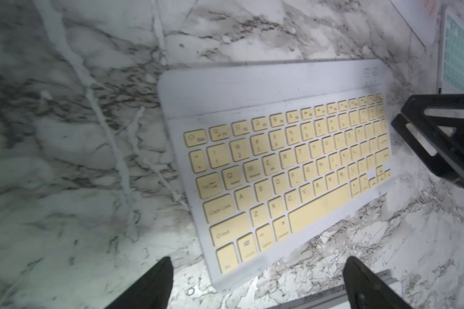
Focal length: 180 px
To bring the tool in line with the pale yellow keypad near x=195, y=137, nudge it left.
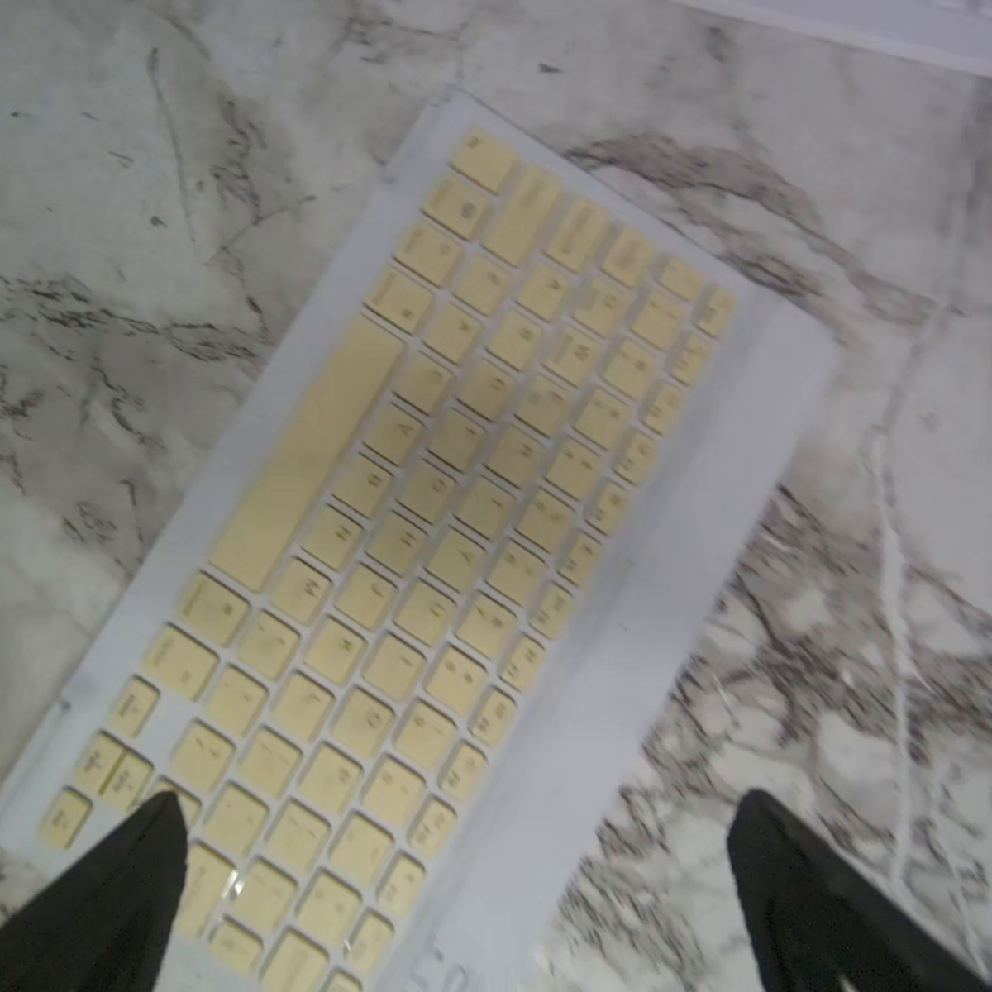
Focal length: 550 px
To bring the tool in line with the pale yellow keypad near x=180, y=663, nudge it left.
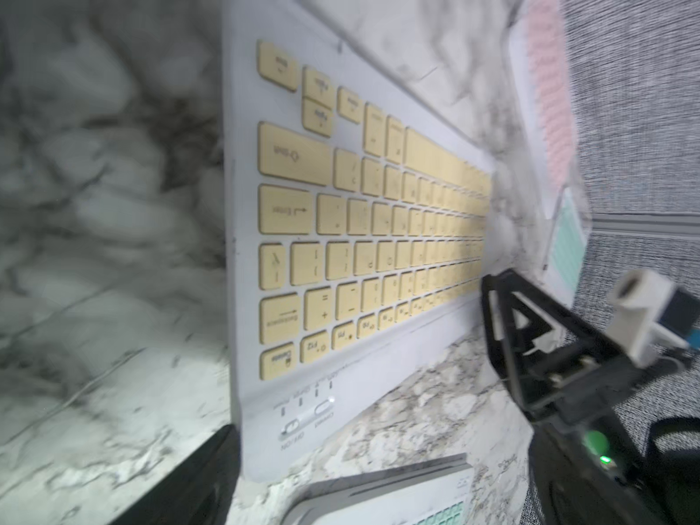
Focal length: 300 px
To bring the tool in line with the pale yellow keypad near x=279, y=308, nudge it left.
